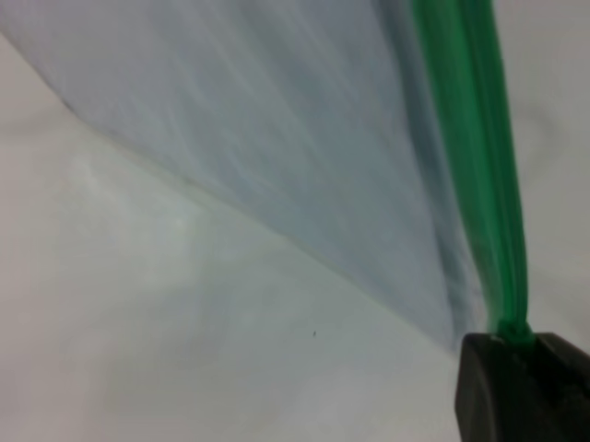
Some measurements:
The range from the camera to the point at (587, 152) is 193 millimetres.
The estimated depth of the point at (585, 131) from the camera is 194 millimetres.
When the point at (588, 133) and the point at (523, 419) are compared by camera distance, the farther is the point at (588, 133).
Measured from the camera, the point at (582, 375) is 106 millimetres away.
